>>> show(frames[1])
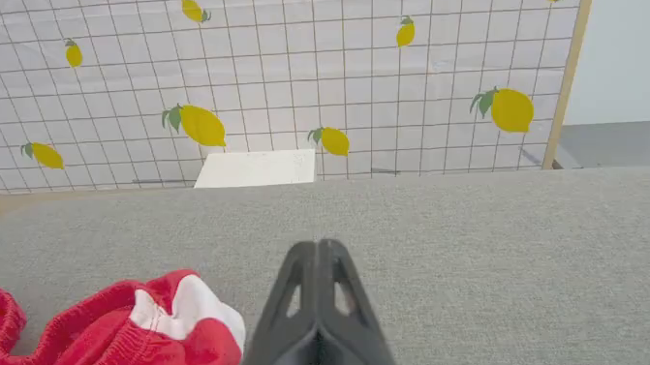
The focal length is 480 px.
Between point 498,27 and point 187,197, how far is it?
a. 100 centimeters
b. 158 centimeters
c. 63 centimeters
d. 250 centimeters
c
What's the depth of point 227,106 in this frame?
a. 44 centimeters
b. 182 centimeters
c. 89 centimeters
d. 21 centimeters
c
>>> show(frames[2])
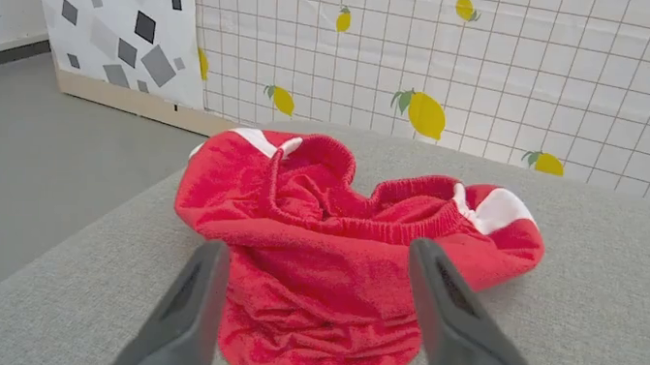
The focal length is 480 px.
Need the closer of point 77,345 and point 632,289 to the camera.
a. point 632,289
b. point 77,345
b
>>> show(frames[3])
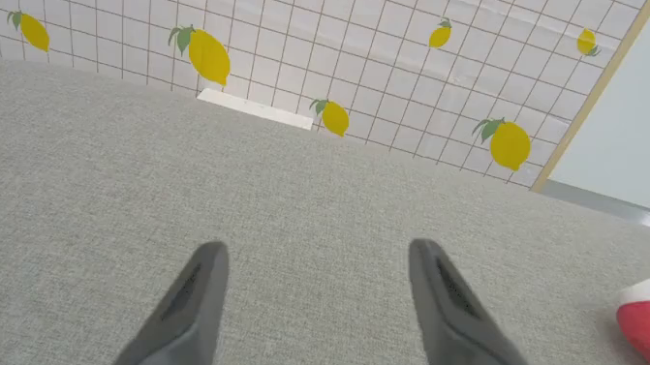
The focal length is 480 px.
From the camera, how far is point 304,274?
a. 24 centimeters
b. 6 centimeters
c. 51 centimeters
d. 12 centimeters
a
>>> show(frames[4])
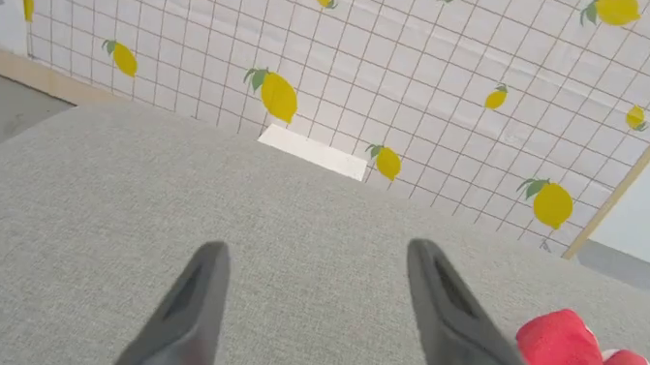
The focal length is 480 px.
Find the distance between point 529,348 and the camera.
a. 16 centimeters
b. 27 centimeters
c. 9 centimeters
b
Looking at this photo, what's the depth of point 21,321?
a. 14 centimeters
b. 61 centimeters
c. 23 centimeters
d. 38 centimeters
c
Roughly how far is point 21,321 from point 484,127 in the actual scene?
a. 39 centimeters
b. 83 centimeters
b
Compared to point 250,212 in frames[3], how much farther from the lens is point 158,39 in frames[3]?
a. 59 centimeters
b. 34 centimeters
a
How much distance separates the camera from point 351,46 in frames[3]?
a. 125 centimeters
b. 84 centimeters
b
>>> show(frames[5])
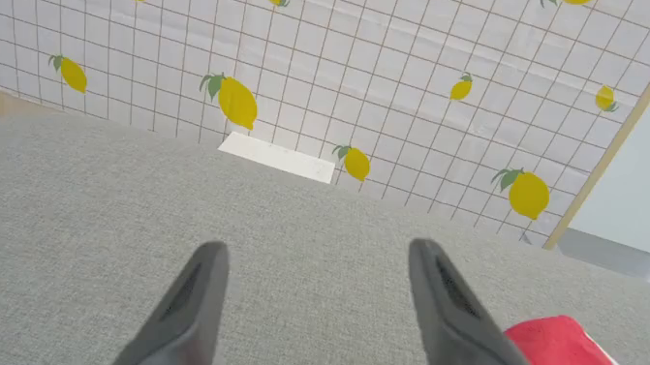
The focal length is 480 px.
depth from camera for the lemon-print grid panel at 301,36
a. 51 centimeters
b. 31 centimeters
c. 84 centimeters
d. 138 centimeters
c
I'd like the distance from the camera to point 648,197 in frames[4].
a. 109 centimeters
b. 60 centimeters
a
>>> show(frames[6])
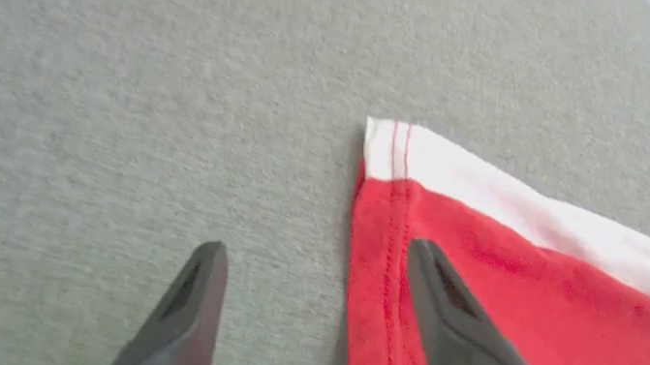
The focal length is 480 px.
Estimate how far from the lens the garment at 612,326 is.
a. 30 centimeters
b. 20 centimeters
b
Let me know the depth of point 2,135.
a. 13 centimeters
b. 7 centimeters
a
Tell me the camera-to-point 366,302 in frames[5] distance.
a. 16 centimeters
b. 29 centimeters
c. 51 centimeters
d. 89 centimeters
b
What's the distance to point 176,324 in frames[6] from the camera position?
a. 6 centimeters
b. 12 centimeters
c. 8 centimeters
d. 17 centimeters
c
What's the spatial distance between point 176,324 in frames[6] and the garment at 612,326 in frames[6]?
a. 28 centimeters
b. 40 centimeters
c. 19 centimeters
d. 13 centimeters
c
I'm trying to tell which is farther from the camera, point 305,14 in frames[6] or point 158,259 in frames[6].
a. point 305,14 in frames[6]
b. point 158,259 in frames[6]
a
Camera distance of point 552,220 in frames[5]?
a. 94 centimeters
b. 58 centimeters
a
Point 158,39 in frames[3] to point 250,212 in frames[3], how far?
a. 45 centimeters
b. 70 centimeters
b
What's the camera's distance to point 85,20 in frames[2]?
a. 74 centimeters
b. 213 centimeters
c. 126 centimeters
c
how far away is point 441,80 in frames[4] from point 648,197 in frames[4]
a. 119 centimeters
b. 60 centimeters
b
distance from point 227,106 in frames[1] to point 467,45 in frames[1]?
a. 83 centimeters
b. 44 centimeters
b
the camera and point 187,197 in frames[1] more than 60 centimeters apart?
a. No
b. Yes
a
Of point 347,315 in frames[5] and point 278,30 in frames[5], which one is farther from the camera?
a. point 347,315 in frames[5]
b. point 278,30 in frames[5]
b
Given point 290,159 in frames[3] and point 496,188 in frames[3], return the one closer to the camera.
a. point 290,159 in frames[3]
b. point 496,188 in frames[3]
a
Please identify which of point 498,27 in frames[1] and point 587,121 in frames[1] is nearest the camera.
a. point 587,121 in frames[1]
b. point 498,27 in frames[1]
b
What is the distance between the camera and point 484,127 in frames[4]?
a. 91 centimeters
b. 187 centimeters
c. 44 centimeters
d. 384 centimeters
a
